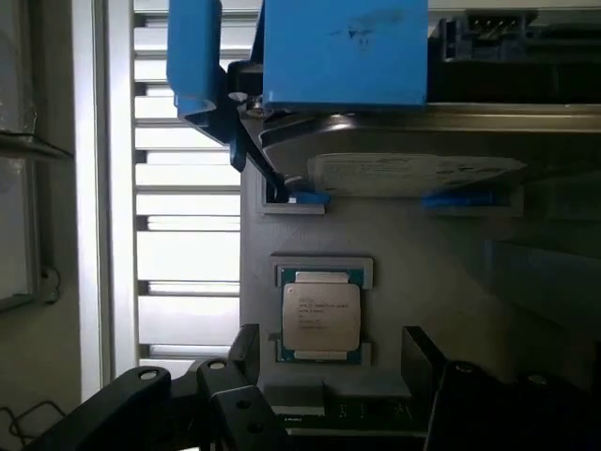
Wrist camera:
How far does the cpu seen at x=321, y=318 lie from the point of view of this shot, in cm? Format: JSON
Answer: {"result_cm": 20.0}
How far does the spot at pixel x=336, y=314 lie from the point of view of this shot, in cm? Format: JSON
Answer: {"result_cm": 20.0}
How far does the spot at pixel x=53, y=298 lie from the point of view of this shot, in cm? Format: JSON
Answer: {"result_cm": 105.7}
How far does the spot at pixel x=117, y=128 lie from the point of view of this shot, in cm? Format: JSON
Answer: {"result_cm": 22.1}
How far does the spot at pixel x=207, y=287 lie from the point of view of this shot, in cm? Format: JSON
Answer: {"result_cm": 22.3}
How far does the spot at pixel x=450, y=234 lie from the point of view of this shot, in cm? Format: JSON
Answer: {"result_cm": 21.0}
